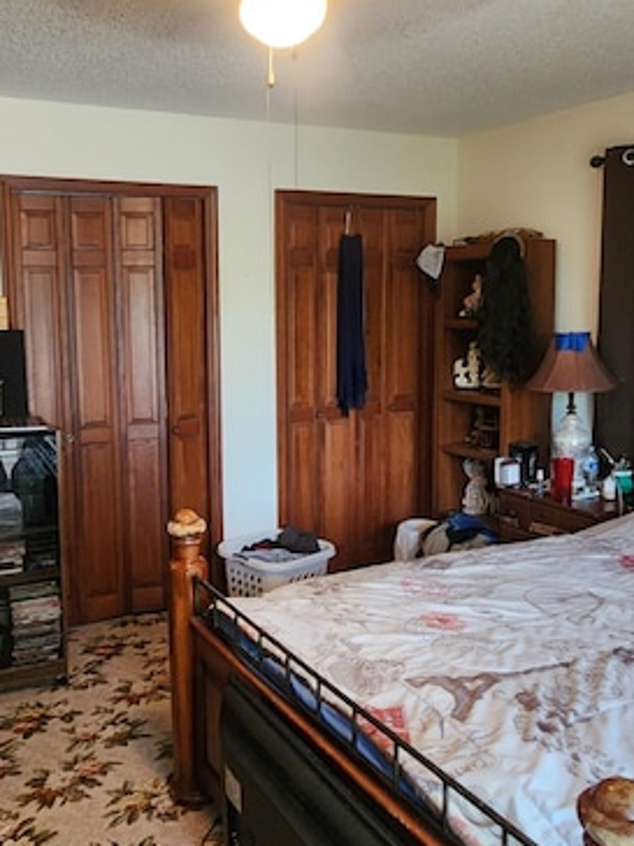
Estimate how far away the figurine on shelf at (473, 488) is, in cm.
447.3
